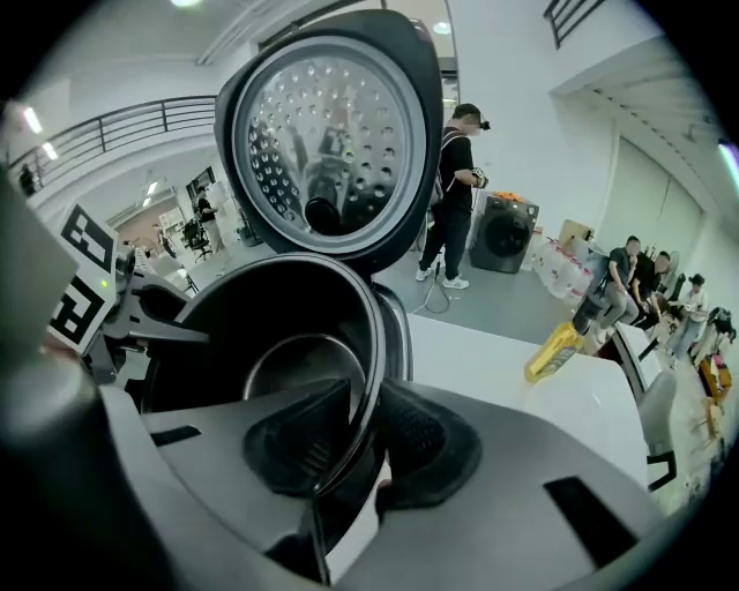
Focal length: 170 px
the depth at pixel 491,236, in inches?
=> 64.5 in.
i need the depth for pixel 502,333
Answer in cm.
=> 120.9 cm.
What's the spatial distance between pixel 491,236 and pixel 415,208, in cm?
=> 208.0 cm.
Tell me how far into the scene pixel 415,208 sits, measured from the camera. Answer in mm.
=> 141 mm.
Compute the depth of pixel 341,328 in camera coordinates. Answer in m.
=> 0.177 m.
